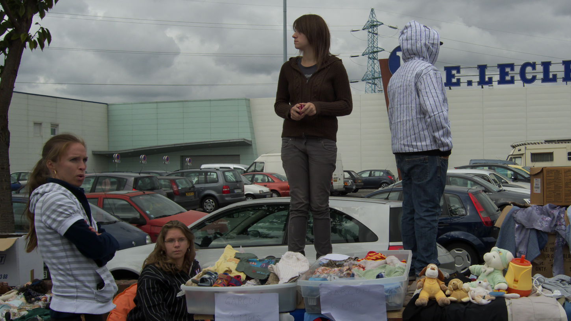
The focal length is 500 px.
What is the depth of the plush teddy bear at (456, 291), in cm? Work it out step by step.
Opposite edges: (445, 291), (468, 291)
True size ≈ 12.8 cm
Apparent size = 468 − 445 = 23 px
Depth = focal length × true size / apparent size = 500 × 12.8 / 23 = 278.3 cm
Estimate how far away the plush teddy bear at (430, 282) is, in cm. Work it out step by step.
Opposite edges: (426, 266), (426, 305)
True size ≈ 22.3 cm
Apparent size = 305 − 266 = 39 px
Depth = focal length × true size / apparent size = 500 × 22.3 / 39 = 285.9 cm
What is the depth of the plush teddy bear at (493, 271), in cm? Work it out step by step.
Opposite edges: (468, 267), (507, 267)
True size ≈ 24.2 cm
Apparent size = 507 − 468 = 39 px
Depth = focal length × true size / apparent size = 500 × 24.2 / 39 = 310.3 cm
